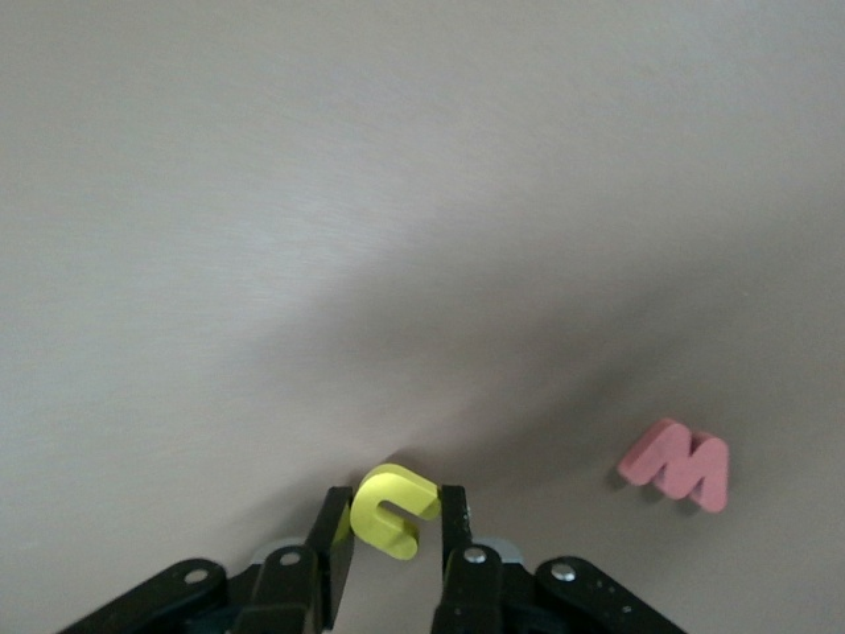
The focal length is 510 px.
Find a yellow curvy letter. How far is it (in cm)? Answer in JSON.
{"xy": [394, 485], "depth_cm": 15.0}
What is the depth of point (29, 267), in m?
0.164
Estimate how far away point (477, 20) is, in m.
0.162
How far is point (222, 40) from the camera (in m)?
0.160
